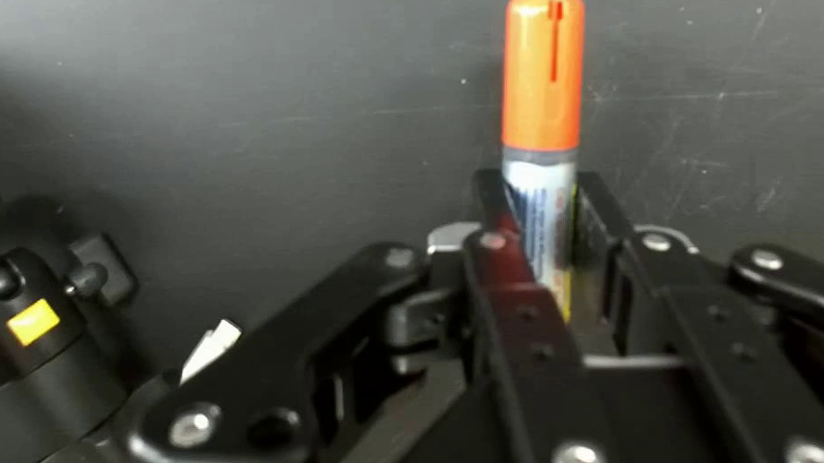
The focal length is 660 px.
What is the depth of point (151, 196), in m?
0.216
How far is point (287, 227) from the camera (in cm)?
21.6
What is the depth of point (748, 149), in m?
0.202
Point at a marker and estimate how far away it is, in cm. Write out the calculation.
Pixel: (544, 12)
Edges: (502, 152), (576, 155)
Span in pixels = √((576 - 502)² + (155 - 152)²) = 74 px
Actual span ≈ 1.7 cm
Depth = focal length × actual span / span in pixels = 660 × 1.7 / 74 = 15.2 cm
